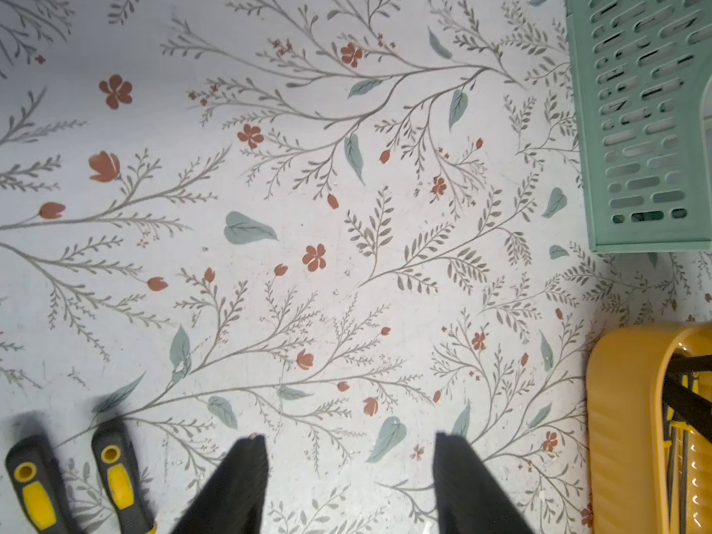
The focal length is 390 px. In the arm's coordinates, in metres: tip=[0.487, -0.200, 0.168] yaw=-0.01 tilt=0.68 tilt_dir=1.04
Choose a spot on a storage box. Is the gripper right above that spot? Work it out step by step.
Storage box: at (625, 460)
Spot straight below the gripper: (252, 353)
Gap right in the picture ≈ 0.268 m
Gap up in the picture ≈ -0.084 m
Picture right, in the arm's axes = (cos(yaw), sin(yaw)) = (cos(-0.01), sin(-0.01)) = (1.000, -0.010)
Picture up, in the arm's axes = (-sin(yaw), cos(yaw)) = (0.010, 1.000)
Move = gap right × picture right + gap up × picture up = 0.268 × (1.000, -0.010) + (-0.084) × (0.010, 1.000) = (0.267, -0.087) m
Target = tip + move = (0.487, -0.200) + (0.267, -0.087) = (0.754, -0.287) m
Distance to move = √(0.267² + (-0.087)²) = 0.281 m
Lined up (within 0.02 m)? 0.281 ≥ 0.02, so no
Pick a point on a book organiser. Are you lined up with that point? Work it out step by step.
Book organiser: at (643, 69)
Spot straight below the gripper: (252, 353)
Gap right in the picture ≈ 0.271 m
Gap up in the picture ≈ 0.185 m
Picture right, in the arm's axes = (cos(yaw), sin(yaw)) = (cos(-0.01), sin(-0.01)) = (1.000, -0.010)
Picture up, in the arm's axes = (-sin(yaw), cos(yaw)) = (0.010, 1.000)
Move = gap right × picture right + gap up × picture up = 0.271 × (1.000, -0.010) + 0.185 × (0.010, 1.000) = (0.273, 0.182) m
Target = tip + move = (0.487, -0.200) + (0.273, 0.182) = (0.760, -0.018) m
Distance to move = √(0.273² + 0.182²) = 0.328 m
Lined up (within 0.02 m)? 0.328 ≥ 0.02, so no
